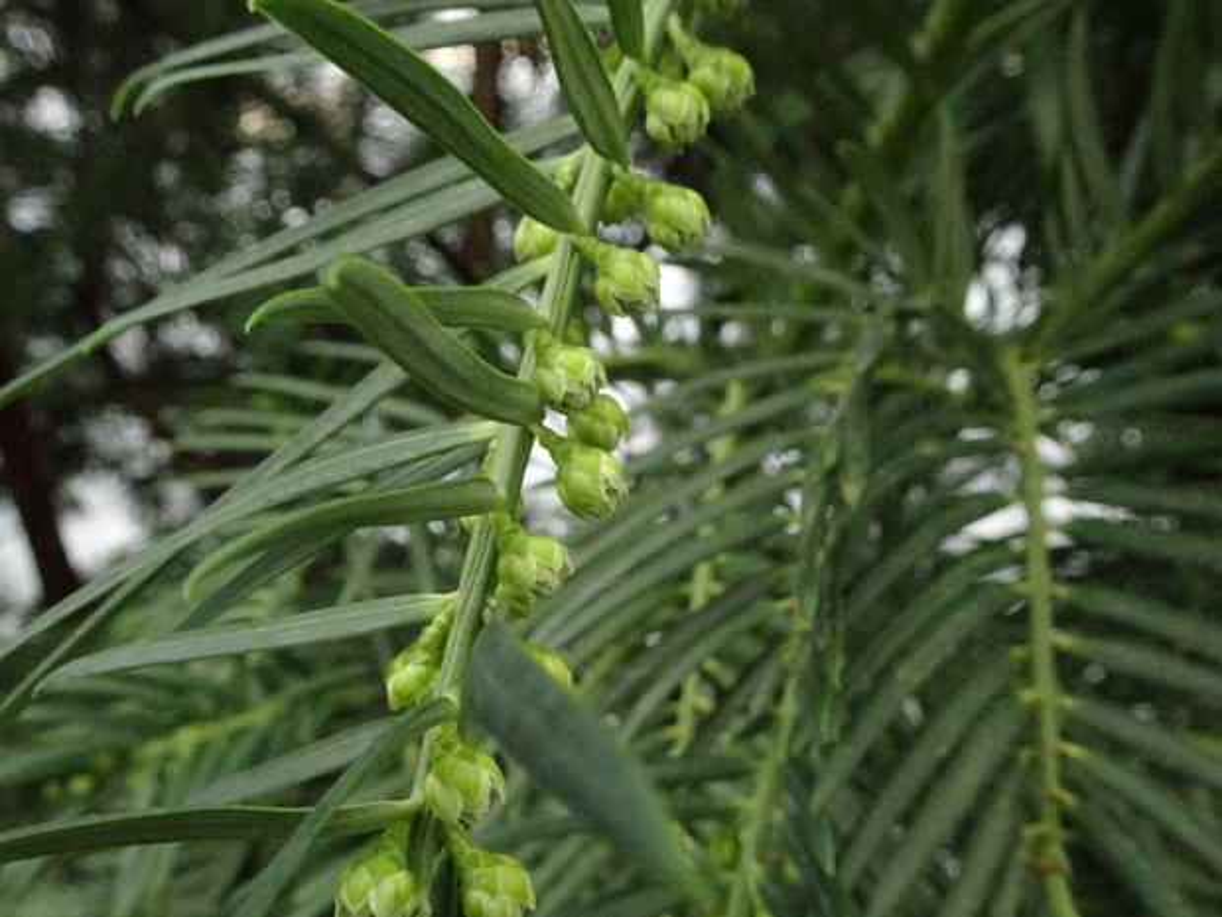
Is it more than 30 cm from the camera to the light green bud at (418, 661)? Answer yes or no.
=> No.
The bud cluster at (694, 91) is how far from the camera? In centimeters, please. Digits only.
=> 16.1
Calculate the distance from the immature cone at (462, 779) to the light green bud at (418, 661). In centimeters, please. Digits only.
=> 1.6
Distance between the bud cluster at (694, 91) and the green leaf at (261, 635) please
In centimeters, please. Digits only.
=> 6.5
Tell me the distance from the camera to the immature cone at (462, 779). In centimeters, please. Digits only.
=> 12.9
